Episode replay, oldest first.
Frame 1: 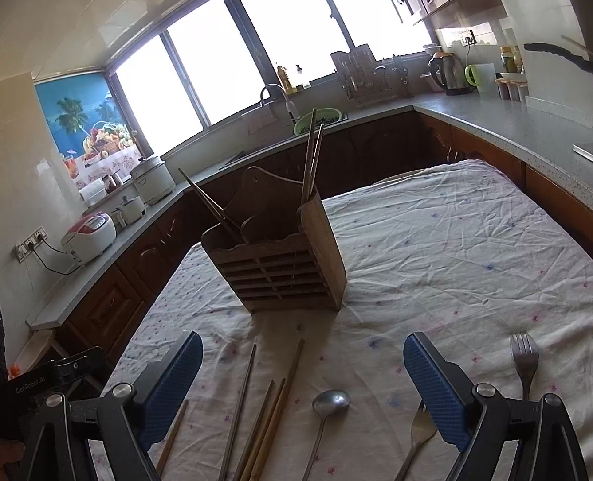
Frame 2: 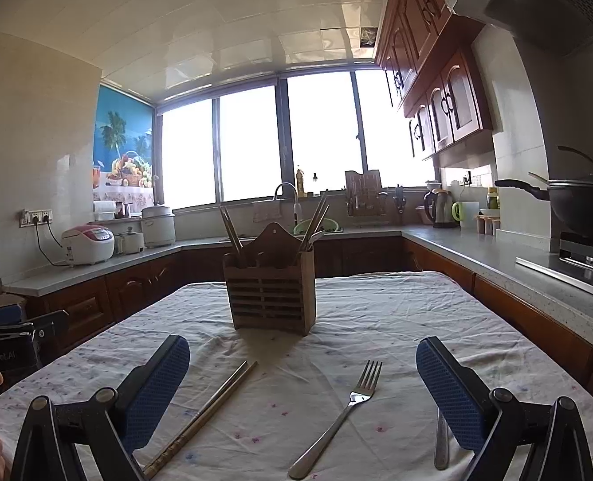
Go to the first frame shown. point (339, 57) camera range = 1445 mm.
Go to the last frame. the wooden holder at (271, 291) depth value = 445 mm.
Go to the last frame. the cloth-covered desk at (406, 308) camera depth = 490 mm.
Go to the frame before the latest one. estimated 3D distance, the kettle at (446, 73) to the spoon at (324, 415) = 1553 mm.
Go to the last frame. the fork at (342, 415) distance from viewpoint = 229 mm.
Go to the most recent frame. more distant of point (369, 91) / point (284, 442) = Point (369, 91).
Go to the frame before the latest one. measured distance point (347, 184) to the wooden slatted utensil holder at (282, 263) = 1225 mm.
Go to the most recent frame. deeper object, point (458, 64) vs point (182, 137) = Point (182, 137).
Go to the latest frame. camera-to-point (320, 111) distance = 2262 mm.
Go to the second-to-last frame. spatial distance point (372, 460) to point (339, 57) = 1877 mm.
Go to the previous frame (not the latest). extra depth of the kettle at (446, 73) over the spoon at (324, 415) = 859 mm.
